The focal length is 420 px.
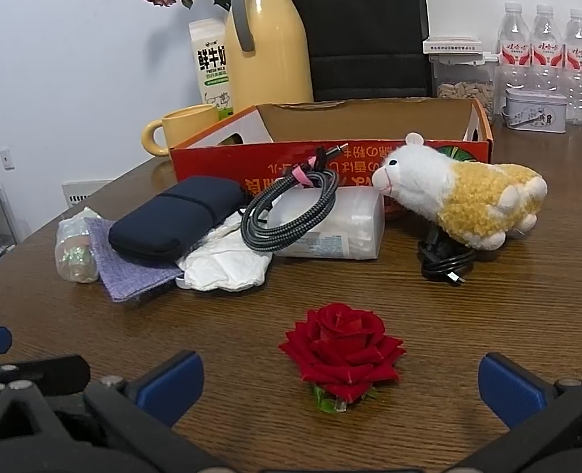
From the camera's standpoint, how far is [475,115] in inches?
18.88

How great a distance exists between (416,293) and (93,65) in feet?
3.875

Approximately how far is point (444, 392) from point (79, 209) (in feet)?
1.780

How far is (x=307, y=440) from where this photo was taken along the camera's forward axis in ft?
0.616

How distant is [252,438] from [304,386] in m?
0.042

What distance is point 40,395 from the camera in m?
0.076

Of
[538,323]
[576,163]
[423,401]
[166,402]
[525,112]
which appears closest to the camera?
[166,402]

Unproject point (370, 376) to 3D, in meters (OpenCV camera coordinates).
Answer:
(0.038, 0.069, 0.198)

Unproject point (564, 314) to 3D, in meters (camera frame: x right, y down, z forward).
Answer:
(0.175, 0.049, 0.228)

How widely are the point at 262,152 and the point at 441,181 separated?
0.605 feet

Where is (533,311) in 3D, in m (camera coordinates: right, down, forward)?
(0.156, 0.048, 0.238)

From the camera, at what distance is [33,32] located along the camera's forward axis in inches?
43.71

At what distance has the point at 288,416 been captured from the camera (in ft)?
0.668

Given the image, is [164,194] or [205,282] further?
[164,194]

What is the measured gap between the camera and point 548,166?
459mm

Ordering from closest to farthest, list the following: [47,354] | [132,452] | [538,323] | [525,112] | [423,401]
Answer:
[132,452] < [423,401] < [538,323] < [47,354] < [525,112]

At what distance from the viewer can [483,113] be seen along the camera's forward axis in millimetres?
424

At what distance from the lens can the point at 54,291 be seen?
358mm

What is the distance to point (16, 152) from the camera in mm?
1417

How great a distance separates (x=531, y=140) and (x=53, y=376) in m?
0.656

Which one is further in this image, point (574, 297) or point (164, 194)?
point (164, 194)

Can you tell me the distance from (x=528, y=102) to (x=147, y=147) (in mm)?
651

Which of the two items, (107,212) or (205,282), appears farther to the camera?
(107,212)
